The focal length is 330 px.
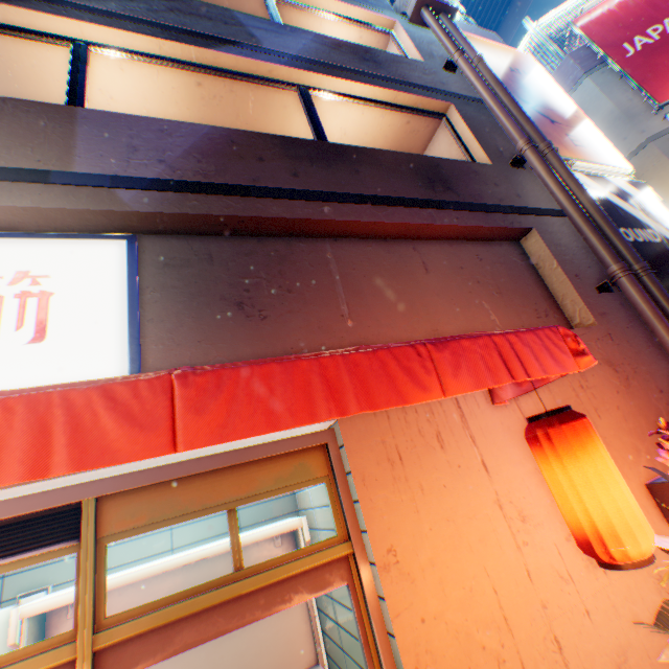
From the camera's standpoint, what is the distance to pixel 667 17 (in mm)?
9250

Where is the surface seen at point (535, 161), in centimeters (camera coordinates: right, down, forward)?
(317, -273, 527)

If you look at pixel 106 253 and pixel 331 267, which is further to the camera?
pixel 331 267

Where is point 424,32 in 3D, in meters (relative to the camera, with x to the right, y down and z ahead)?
(2.03, -6.76, 7.50)

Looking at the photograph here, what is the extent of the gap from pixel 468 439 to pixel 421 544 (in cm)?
94

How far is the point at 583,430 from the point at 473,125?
18.8ft

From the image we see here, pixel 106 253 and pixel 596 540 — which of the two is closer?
pixel 596 540

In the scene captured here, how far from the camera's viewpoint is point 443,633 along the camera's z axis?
2.13m

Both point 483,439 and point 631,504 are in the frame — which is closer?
point 631,504

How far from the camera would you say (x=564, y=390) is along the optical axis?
3.50m

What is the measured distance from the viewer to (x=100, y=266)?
283cm

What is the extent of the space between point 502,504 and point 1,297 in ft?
13.6

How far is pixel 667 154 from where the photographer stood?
337 inches

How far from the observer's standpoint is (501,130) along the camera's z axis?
20.4 ft

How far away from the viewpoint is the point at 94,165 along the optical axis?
9.91 ft

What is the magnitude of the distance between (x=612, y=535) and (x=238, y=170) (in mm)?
4315

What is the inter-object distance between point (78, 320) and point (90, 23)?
396 centimetres

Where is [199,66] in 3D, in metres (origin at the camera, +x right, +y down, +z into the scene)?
(-1.84, -3.65, 4.56)

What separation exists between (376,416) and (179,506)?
1.52m

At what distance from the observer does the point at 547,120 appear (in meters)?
6.66

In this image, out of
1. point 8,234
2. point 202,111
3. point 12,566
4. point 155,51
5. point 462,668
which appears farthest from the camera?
point 202,111

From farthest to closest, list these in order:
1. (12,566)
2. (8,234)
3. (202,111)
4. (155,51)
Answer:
(202,111)
(155,51)
(8,234)
(12,566)

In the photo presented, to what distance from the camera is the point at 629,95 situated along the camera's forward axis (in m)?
9.34
